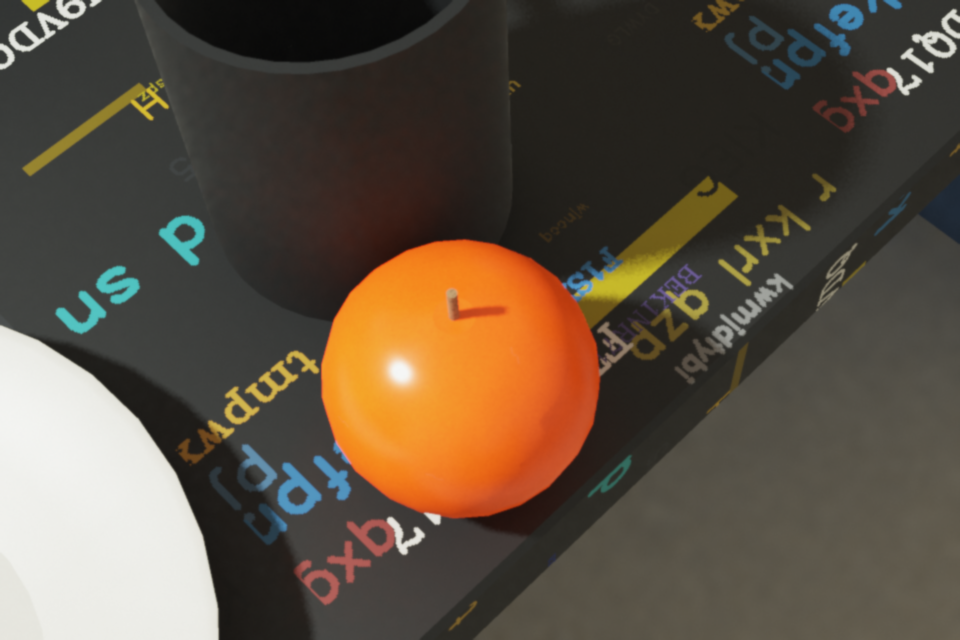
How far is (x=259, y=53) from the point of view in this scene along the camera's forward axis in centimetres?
42.8

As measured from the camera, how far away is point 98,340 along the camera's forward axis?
1.365ft

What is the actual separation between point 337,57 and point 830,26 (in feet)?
0.477

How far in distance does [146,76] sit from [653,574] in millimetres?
758

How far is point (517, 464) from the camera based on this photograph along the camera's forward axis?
348 mm

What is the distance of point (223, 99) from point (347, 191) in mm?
39

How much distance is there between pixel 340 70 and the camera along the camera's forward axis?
0.323 meters

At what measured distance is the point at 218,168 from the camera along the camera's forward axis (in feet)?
1.211

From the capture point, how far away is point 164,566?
364 millimetres

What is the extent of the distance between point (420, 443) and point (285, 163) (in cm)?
7.1

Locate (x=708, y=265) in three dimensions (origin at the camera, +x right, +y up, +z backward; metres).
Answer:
(0.062, 0.015, -0.420)

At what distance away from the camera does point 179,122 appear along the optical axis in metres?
0.373

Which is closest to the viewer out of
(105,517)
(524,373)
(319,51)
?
(524,373)

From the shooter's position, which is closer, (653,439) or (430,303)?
(430,303)

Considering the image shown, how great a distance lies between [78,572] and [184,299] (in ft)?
0.272

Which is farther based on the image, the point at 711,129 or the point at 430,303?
the point at 711,129

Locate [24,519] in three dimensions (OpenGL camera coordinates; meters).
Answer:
(-0.112, -0.049, -0.383)

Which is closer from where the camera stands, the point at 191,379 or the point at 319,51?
the point at 191,379

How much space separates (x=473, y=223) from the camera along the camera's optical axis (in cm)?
40.1

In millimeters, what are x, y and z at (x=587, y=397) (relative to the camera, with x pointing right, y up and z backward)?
(25, -18, -357)

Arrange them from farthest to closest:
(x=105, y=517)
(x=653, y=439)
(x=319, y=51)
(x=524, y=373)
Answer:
(x=319, y=51) > (x=653, y=439) > (x=105, y=517) > (x=524, y=373)

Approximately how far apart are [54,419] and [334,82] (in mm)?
121

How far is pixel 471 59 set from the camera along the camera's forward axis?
347mm
